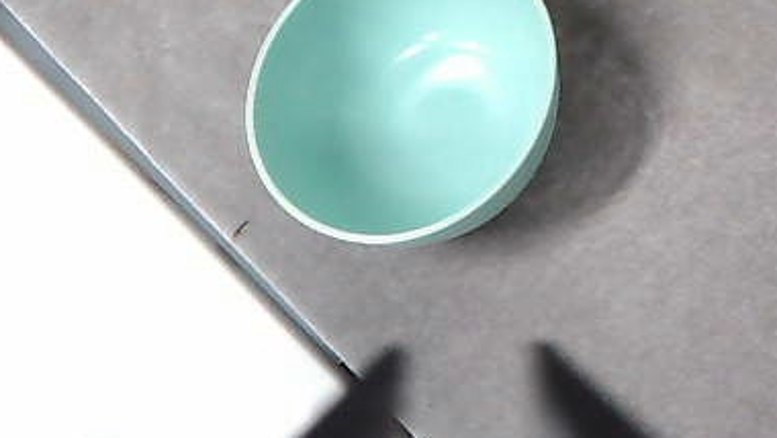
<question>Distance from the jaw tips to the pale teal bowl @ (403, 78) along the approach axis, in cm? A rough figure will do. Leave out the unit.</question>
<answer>27</answer>
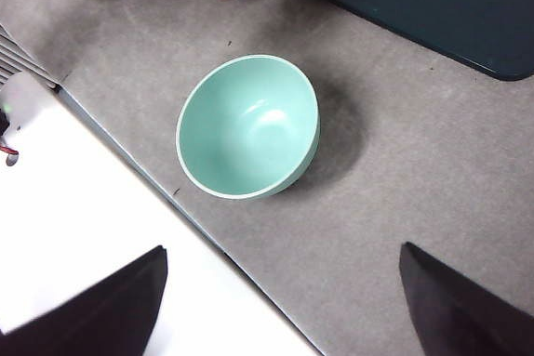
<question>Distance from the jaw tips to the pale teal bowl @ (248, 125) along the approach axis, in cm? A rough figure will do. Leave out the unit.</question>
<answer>26</answer>
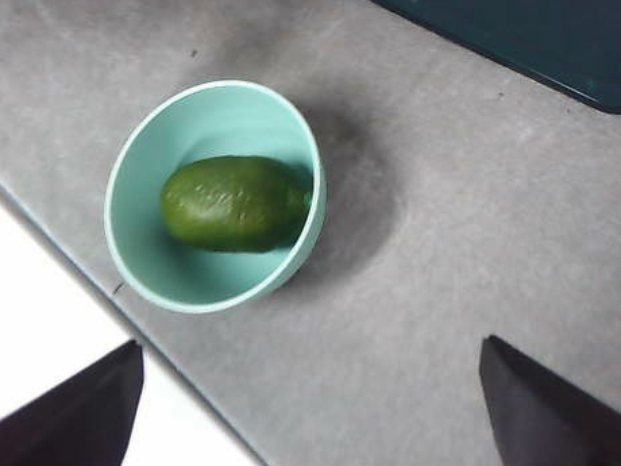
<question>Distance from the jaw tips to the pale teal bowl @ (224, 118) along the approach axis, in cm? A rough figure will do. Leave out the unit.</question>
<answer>23</answer>
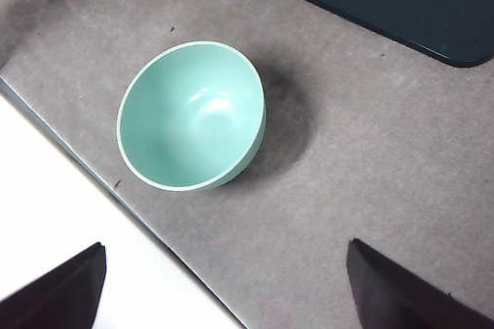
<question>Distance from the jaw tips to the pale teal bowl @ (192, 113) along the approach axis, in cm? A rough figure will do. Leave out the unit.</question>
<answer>26</answer>
